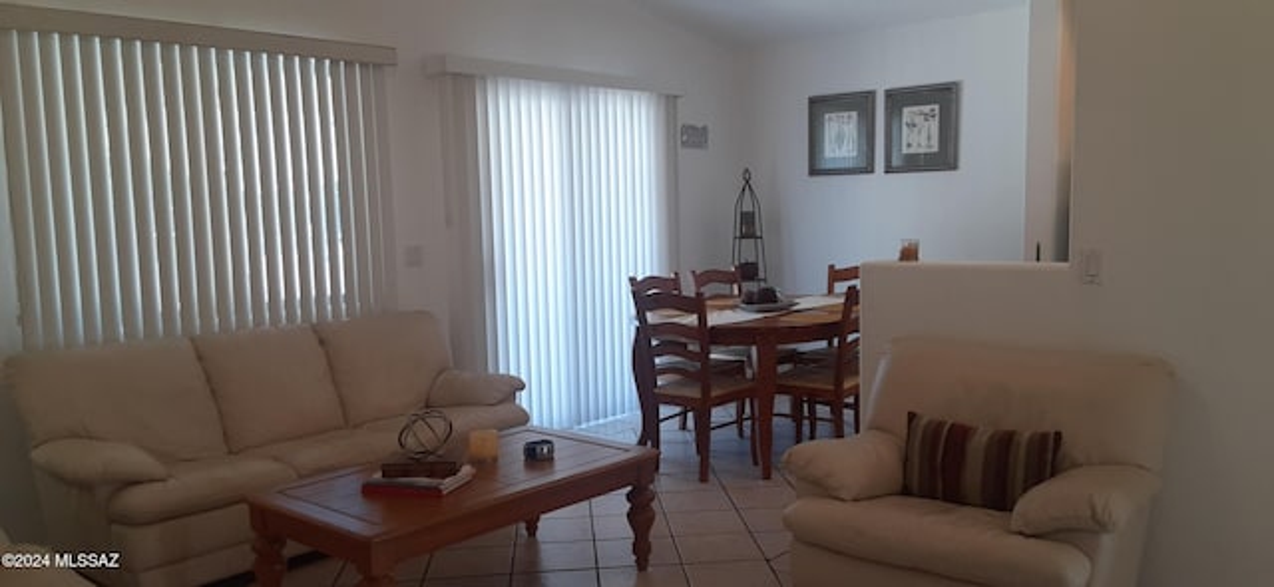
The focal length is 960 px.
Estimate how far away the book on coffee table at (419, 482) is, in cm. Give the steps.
Edge pixels: (362, 486), (472, 477)
Physical size ≈ 33.2 cm
Size in the image = √((472 - 362)² + (486 - 477)²) = 110 px
Distance = focal length · physical size / size in the image = 960 · 33.2 / 110 = 289.7 cm
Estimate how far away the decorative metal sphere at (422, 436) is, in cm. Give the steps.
Edge pixels: (398, 432), (454, 432)
Physical size ≈ 21.8 cm
Size in the image = 454 - 398 = 56 px
Distance = focal length · physical size / size in the image = 960 · 21.8 / 56 = 373.7 cm
